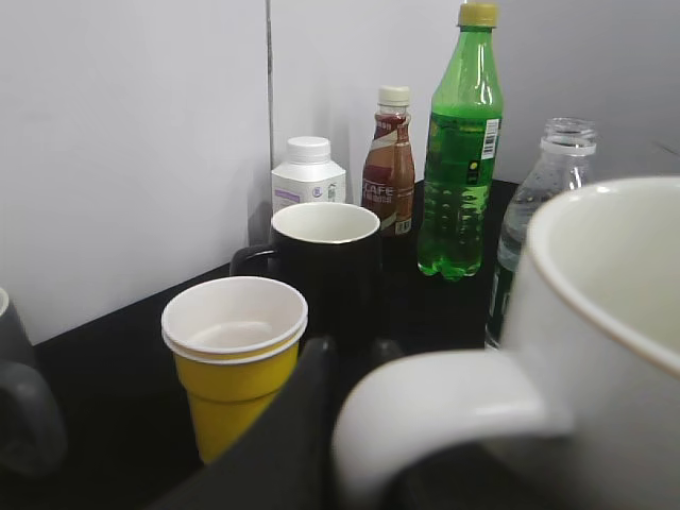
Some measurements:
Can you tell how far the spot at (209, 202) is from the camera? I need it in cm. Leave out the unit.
47.3

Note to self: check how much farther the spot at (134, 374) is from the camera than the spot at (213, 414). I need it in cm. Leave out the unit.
8.5

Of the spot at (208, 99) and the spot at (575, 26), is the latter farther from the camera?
yes

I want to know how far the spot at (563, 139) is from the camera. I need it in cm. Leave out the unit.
30.8

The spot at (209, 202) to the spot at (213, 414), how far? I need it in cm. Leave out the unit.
24.7

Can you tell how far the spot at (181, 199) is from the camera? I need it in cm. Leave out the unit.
44.7

